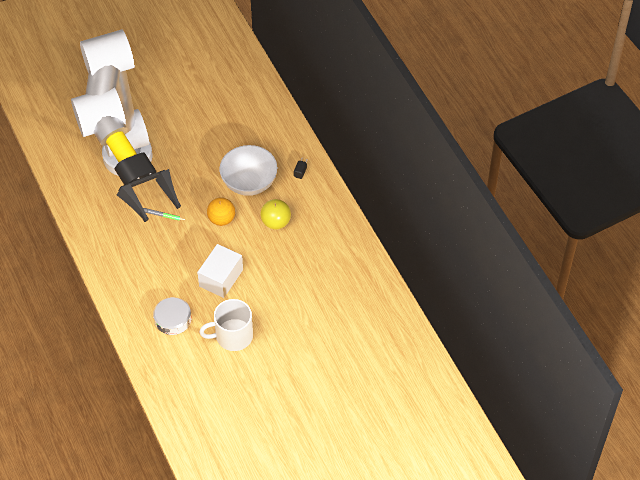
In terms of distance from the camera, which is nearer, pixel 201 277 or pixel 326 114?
pixel 201 277

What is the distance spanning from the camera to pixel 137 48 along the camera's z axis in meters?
3.935

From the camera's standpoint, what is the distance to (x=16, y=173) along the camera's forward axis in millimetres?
4820

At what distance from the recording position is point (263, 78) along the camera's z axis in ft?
12.720

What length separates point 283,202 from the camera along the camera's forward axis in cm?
358.7

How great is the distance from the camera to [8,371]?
441.9cm

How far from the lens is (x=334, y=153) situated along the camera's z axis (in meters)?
4.265

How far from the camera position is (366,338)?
3.447 metres

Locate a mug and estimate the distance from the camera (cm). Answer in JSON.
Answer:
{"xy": [231, 325], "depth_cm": 346.2}

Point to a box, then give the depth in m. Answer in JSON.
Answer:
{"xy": [220, 270], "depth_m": 3.475}

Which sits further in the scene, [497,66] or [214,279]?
[497,66]

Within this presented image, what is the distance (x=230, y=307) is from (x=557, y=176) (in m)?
1.231

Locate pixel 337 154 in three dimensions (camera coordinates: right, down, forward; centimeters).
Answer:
(4.9, -23.9, 424.0)

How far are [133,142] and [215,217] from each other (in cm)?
27.3

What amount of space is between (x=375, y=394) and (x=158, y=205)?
0.727 m

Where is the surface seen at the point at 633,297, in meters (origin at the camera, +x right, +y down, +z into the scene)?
(0.942, 0.173, 4.554)

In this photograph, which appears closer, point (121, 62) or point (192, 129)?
point (121, 62)

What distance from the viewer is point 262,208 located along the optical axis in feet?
11.770

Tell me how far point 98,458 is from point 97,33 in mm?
1194
